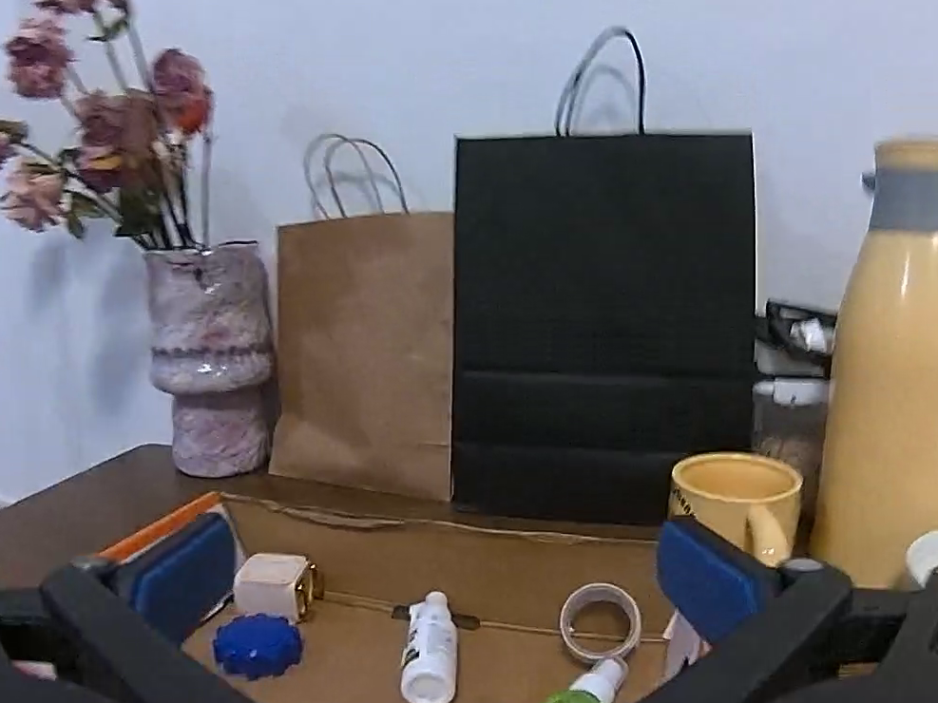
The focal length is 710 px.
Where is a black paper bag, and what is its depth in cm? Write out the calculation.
Pixel: (604, 327)
Opposite edges: (602, 521), (606, 133)
Size in the image = √((606 − 602)² + (521 − 133)²) = 388 px
Physical size ≈ 32.2 cm
Depth = focal length × physical size ÷ size in the image = 710 × 32.2 ÷ 388 = 58.9 cm
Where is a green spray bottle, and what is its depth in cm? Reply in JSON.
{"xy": [585, 690], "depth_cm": 31.5}
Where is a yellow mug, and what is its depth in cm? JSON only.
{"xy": [737, 507], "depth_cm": 42.0}
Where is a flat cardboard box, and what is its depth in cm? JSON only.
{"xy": [505, 569], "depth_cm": 41.6}
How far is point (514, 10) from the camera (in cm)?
63.8
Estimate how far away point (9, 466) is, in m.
0.971
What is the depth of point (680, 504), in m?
0.456
